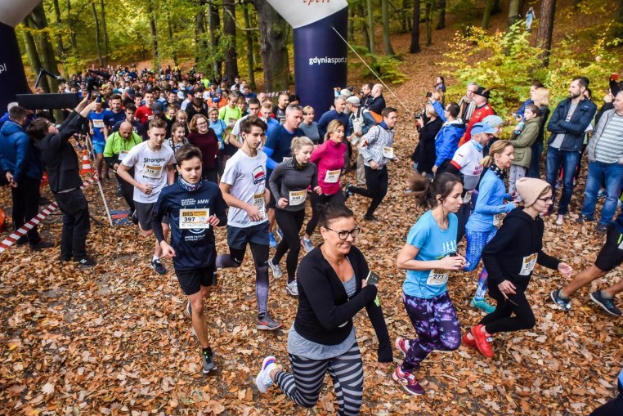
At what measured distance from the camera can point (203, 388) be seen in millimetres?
4042

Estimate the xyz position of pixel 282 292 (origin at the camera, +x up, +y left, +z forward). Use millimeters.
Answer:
(-1187, 408, 5642)

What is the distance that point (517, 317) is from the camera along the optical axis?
4.01 meters

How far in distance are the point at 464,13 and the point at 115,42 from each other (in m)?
36.8

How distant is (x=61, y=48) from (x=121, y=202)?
2823 centimetres

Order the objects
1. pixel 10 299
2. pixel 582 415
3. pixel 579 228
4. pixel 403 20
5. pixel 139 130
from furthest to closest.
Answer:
pixel 403 20
pixel 139 130
pixel 579 228
pixel 10 299
pixel 582 415

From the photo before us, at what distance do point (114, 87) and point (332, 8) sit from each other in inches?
703

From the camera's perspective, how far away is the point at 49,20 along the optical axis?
106ft

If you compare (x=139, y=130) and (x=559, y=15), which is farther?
(x=559, y=15)

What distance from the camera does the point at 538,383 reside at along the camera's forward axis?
4281 millimetres

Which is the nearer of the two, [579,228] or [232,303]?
[232,303]

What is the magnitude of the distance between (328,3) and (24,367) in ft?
35.1

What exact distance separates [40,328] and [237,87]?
38.1 ft

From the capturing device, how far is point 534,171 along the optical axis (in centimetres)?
822

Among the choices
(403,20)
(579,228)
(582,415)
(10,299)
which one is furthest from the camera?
(403,20)

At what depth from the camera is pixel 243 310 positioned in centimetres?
527

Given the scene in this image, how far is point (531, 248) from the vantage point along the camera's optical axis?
375cm

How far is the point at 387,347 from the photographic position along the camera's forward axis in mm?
2844

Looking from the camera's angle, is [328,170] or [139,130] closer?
[328,170]

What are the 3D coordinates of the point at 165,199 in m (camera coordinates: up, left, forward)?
(0.09, 1.40, 3.86)

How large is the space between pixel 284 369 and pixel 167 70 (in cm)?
2814

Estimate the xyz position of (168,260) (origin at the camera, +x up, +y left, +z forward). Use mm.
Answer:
(-850, 2323, 6538)

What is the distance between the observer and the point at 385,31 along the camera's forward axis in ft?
75.0
